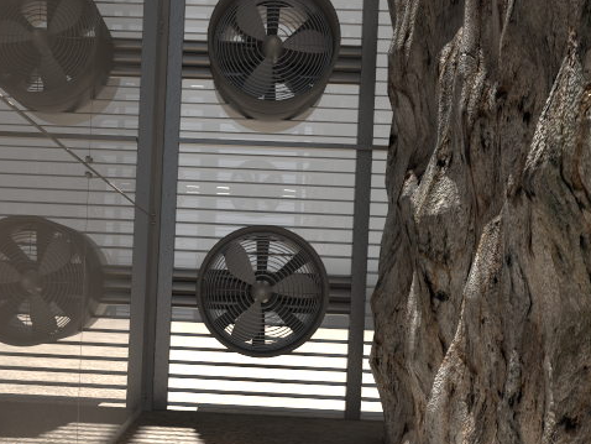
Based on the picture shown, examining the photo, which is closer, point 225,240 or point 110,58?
point 110,58

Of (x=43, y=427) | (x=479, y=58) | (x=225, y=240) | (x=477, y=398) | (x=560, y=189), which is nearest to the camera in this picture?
(x=560, y=189)

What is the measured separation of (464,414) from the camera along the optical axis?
25.6 ft

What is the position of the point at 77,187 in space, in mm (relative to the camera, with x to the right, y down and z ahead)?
(-1569, -252, 7817)

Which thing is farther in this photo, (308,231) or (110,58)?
(308,231)

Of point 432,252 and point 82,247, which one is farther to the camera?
point 432,252

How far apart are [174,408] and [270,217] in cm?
287

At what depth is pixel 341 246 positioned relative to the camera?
48.4 feet

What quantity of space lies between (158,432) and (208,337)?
2.42 meters

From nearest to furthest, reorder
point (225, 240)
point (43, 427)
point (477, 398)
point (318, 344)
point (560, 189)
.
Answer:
1. point (560, 189)
2. point (43, 427)
3. point (477, 398)
4. point (225, 240)
5. point (318, 344)

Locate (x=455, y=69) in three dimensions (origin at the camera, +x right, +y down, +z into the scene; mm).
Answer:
(1293, -1232, 9227)

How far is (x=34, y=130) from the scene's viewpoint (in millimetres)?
6165

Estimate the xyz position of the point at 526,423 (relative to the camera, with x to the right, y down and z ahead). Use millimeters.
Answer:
(1339, 1179, 6498)

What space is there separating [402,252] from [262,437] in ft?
8.56

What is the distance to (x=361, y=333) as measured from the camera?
14.5m

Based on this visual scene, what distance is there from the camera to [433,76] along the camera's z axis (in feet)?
33.0

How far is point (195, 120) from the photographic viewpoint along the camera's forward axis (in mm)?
14760

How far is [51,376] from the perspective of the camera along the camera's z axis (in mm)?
6998

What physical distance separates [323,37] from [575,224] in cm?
896

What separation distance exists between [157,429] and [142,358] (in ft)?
4.74

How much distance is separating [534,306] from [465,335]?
1.38 metres

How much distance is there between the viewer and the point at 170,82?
14640mm

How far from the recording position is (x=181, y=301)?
14.5 meters
